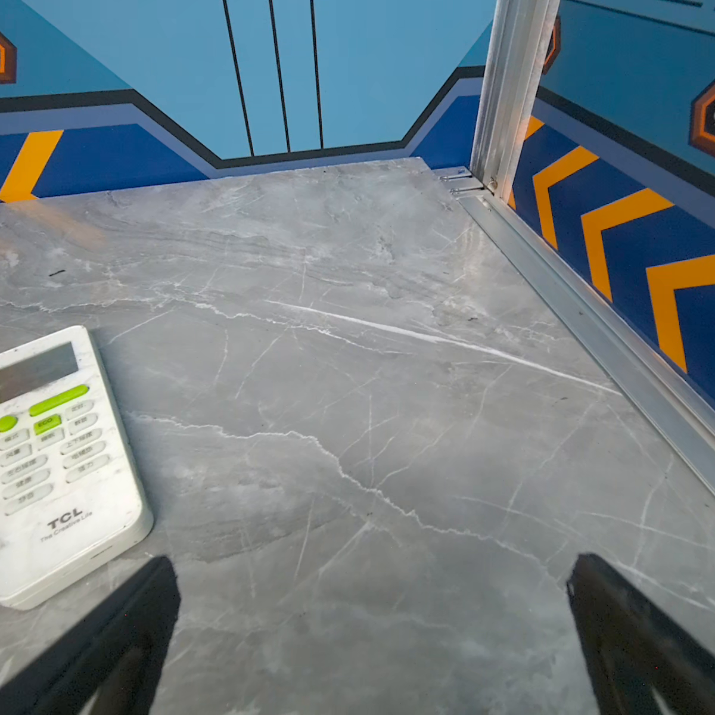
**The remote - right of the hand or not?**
nope

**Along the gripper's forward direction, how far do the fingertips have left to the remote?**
roughly 0.080 m

